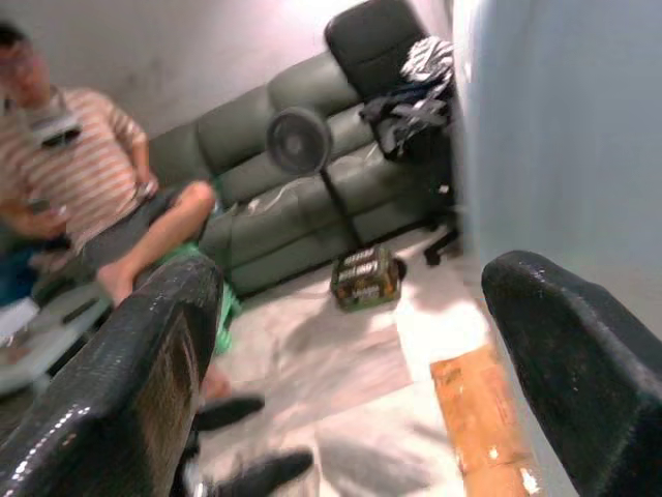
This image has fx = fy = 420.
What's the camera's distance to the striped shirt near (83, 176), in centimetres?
124.7
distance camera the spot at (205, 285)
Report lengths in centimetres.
8.4
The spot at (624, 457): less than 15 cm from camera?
Yep.
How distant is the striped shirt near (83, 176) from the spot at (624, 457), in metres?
1.442
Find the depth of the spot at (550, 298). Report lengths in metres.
0.075
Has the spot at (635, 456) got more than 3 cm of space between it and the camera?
Yep.
